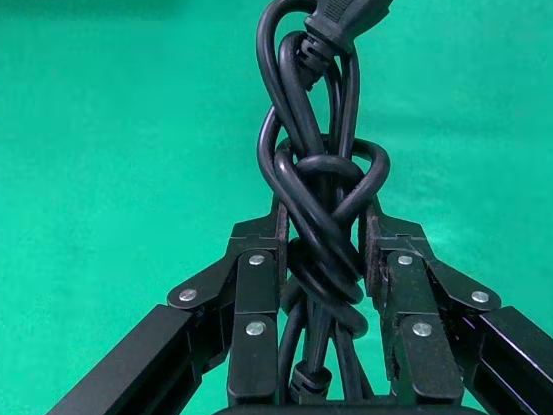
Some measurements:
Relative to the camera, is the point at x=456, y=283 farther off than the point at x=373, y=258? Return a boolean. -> False
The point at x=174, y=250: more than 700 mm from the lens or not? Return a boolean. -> False
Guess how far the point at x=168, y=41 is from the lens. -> Approx. 318 mm
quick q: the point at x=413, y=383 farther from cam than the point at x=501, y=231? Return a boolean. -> False
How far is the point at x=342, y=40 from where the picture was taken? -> Approx. 141 mm
